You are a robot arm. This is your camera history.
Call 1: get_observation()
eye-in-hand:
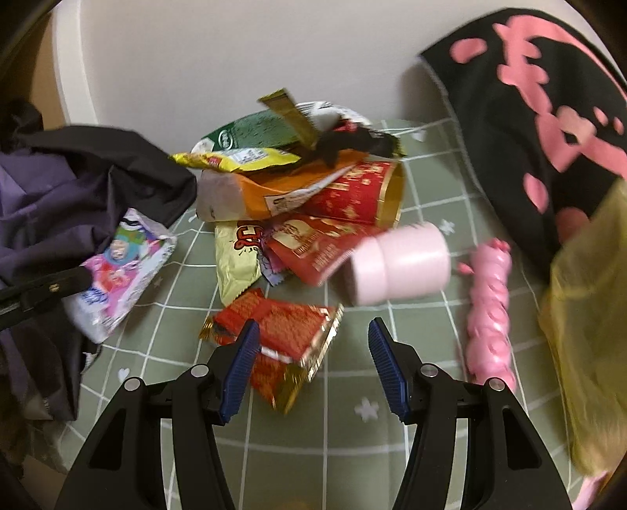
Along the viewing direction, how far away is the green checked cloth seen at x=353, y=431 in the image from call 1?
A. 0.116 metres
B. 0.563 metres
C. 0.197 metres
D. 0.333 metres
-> A. 0.116 metres
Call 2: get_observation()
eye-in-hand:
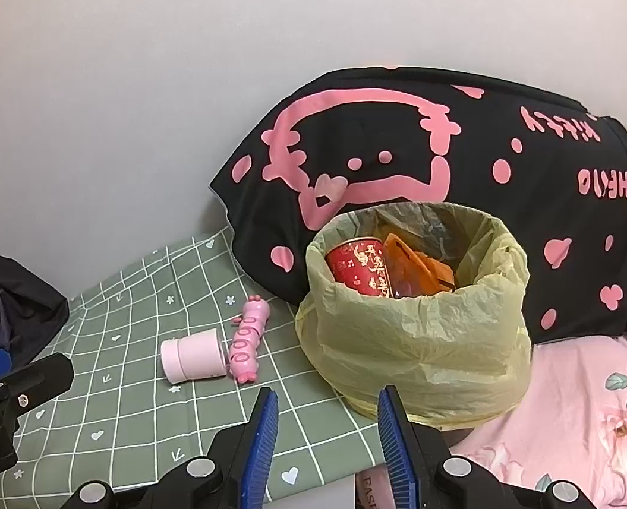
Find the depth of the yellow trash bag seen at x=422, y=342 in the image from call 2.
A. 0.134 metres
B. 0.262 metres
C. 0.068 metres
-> B. 0.262 metres
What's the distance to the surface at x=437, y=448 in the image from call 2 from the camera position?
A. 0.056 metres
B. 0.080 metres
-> B. 0.080 metres
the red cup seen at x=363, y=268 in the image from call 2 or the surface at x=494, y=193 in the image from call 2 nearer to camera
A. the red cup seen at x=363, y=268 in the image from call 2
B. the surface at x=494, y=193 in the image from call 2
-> A. the red cup seen at x=363, y=268 in the image from call 2
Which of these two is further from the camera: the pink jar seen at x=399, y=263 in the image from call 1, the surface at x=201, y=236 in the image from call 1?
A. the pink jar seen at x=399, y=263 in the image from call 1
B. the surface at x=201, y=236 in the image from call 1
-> B. the surface at x=201, y=236 in the image from call 1
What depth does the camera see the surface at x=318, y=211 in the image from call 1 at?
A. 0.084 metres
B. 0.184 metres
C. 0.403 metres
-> B. 0.184 metres
